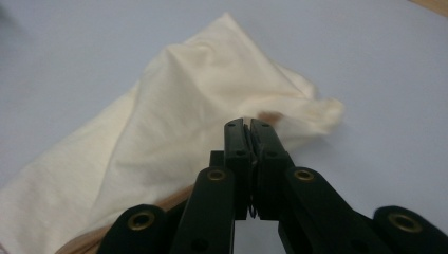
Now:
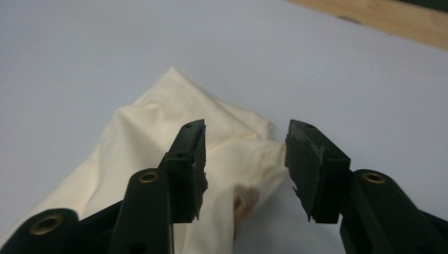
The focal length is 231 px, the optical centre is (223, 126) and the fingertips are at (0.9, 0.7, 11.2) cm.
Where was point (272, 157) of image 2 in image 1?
[316, 116]
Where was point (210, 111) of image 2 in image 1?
[261, 64]
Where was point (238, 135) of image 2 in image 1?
[284, 93]
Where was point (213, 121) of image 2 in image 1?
[262, 74]
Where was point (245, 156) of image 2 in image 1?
[290, 111]
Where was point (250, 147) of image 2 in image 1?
[295, 105]
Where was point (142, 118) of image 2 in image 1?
[189, 58]
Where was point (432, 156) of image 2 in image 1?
out of view
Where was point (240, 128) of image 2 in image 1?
[287, 86]
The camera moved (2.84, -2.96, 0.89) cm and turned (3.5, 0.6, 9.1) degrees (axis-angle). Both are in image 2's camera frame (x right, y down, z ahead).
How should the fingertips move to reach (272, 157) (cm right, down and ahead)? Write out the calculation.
In image 1: (316, 116)
Lens distortion: small
Without the rotation = (316, 116) rotated by (-3.5, -0.6, -9.1) degrees = (311, 116)
Disparity in y = 116 − 157 = -41 px
Pixels from centre = 116 − 126 = -10 px
Depth = (focal length × move down − pixels from centre × move ahead) ÷ disparity = (231 × (-2.96) − (-10) × 0.89) ÷ (-41) = (-683.76 − (-8.9)) ÷ (-41) = -674.86 ÷ (-41) = 16.5 cm
Right of the camera = (x − centre x) × depth ÷ focal length = (272 − 223) × 16.5 ÷ 231 = 3.5 cm
Down from the camera = (y − centre y) × depth ÷ focal length = (157 − 126) × 16.5 ÷ 231 = 2.2 cm
Offset = (right, down, depth) − fingertips = (3.5, 2.2, 16.5) − (0.9, 0.7, 11.2) = (2.6, 1.5, 5.3) cm
Between the fingers? no
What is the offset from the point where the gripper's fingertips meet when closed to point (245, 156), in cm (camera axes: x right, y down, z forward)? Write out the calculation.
In image 1: (290, 111)
Lens distortion: small
Without the rotation = (290, 111) rotated by (-3.5, -0.6, -9.1) degrees = (285, 115)
Disparity in y = 115 − 156 = -41 px
Pixels from centre = 115 − 126 = -11 px
Depth = (focal length × move down − pixels from centre × move ahead) ÷ disparity = (231 × (-2.96) − (-11) × 0.89) ÷ (-41) = (-683.76 − (-9.79)) ÷ (-41) = -673.97 ÷ (-41) = 16.4 cm
Right of the camera = (x − centre x) × depth ÷ focal length = (245 − 223) × 16.4 ÷ 231 = 1.6 cm
Down from the camera = (y − centre y) × depth ÷ focal length = (156 − 126) × 16.4 ÷ 231 = 2.1 cm
Offset = (right, down, depth) − fingertips = (1.6, 2.1, 16.4) − (0.9, 0.7, 11.2) = (0.7, 1.4, 5.2) cm
Between the fingers? no
